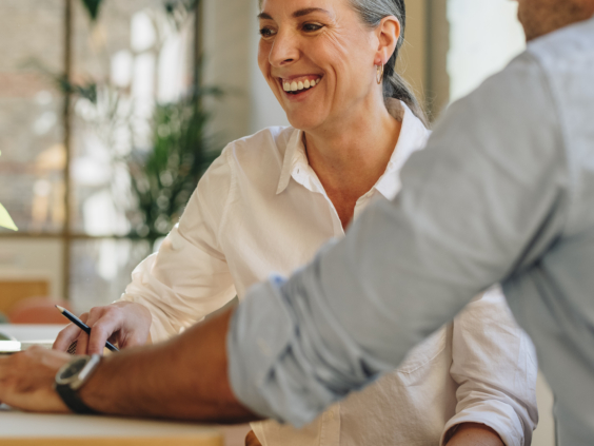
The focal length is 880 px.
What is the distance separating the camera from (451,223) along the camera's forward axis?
0.69 metres

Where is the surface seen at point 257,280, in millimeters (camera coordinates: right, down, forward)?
(-73, 106, 1609)

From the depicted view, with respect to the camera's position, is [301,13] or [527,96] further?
[301,13]

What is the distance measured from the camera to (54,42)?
20.2ft

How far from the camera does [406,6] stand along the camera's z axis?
1890mm

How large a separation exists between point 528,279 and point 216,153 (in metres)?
5.04

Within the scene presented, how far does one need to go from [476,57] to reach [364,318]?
2.47 meters

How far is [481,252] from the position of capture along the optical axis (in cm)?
70

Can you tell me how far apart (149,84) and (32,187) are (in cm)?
109

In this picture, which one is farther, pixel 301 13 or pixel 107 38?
pixel 107 38

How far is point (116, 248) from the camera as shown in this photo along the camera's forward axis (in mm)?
6157

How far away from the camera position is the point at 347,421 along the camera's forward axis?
1.51 metres

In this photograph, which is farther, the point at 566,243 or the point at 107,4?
the point at 107,4

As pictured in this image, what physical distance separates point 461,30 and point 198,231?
1751 millimetres

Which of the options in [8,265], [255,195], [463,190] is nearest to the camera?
[463,190]

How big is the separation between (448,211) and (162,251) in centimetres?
109

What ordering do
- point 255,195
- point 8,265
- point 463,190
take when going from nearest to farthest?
point 463,190 → point 255,195 → point 8,265

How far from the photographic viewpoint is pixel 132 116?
5786 mm

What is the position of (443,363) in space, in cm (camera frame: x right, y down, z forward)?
(25, 24, 151)

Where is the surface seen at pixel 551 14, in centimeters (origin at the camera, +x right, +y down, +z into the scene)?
(26, -21, 91)

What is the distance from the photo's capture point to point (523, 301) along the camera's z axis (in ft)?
2.59

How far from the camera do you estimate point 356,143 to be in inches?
65.6

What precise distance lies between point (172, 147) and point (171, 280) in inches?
152
